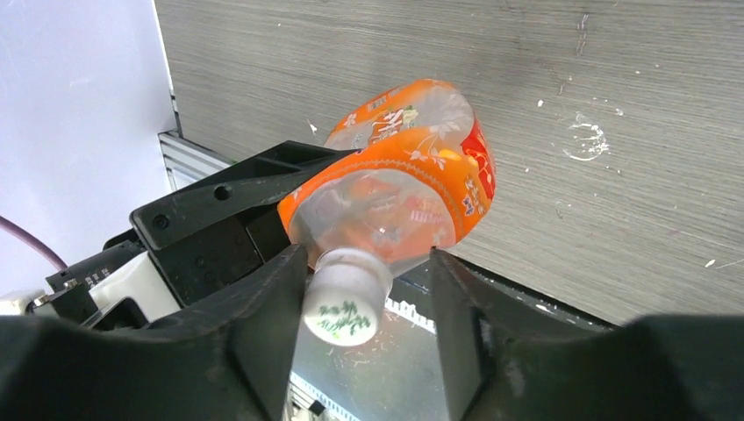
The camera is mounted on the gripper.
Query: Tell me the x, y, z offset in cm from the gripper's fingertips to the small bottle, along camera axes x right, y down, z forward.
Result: [1.2, -2.0, 1.6]
